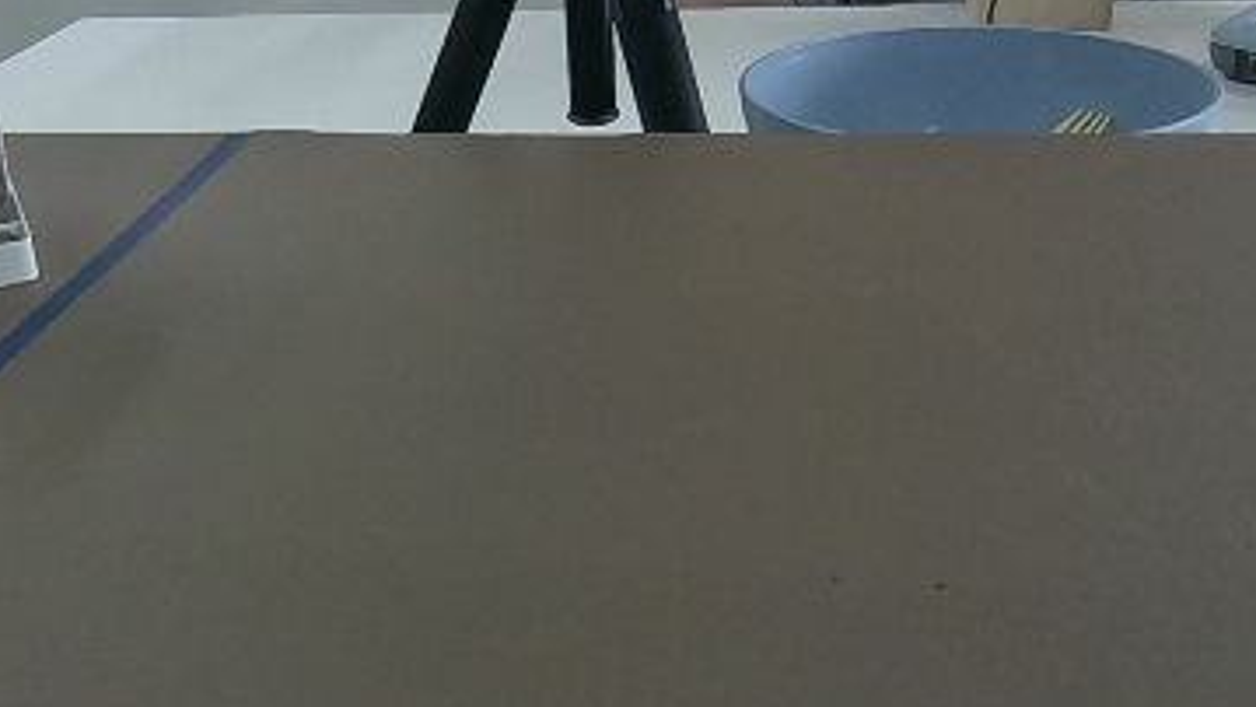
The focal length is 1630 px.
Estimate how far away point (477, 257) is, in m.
0.53
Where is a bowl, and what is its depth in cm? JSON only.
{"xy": [956, 78], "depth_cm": 77.4}
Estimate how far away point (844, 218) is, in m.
0.54
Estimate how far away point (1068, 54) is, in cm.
75.7
